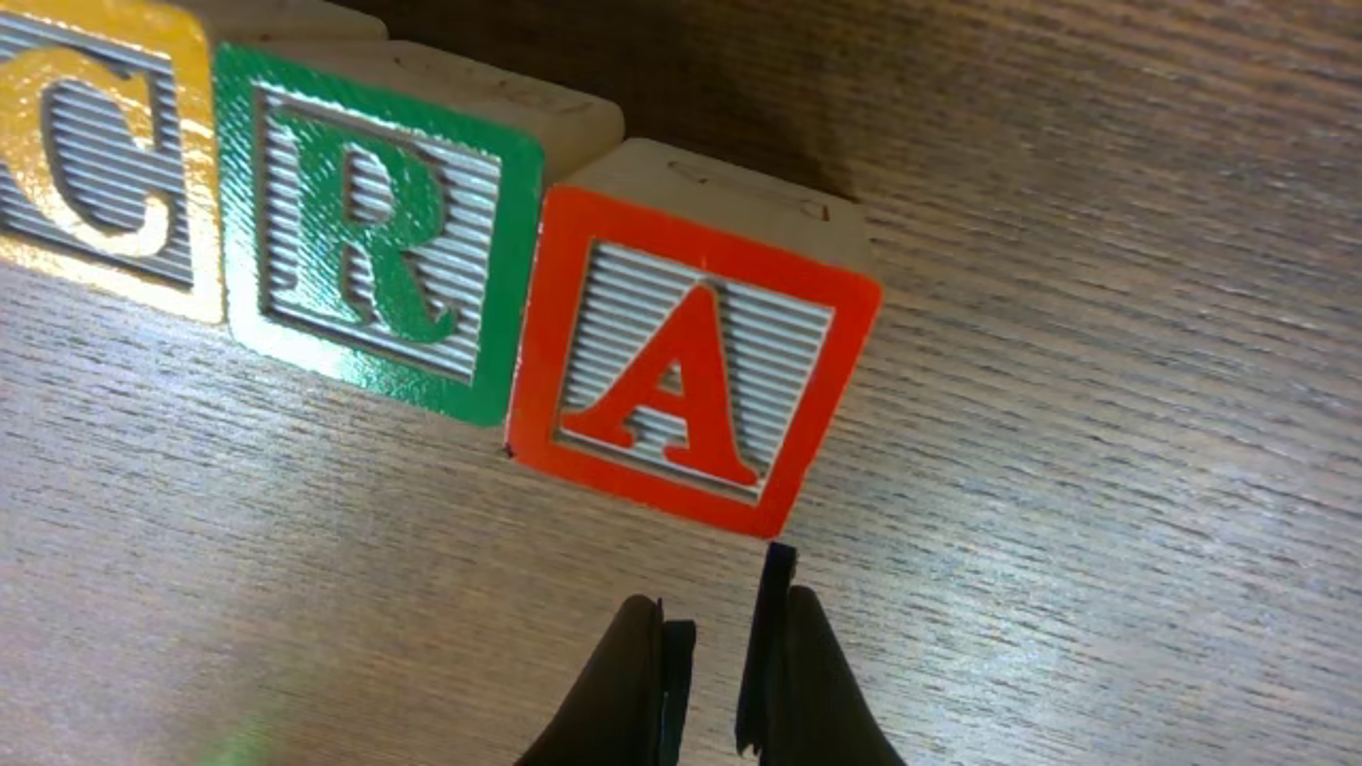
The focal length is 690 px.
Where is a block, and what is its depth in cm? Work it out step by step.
Pixel: (703, 309)
Edge pixels: (533, 287), (846, 384)
Size in the image = √((846 - 533)² + (384 - 287)²) = 328 px
True size ≈ 2.9 cm
Distance from the camera = focal length · true size / size in the image = 690 · 2.9 / 328 = 6.1 cm
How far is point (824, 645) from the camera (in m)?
0.075
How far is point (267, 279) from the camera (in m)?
0.066
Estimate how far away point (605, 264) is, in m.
0.060
